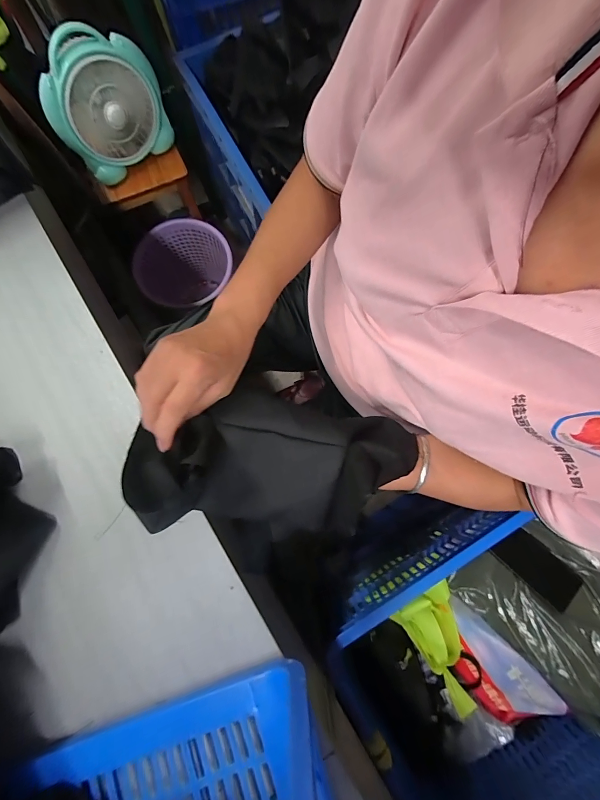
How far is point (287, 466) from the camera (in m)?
0.31
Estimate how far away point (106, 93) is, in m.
0.71
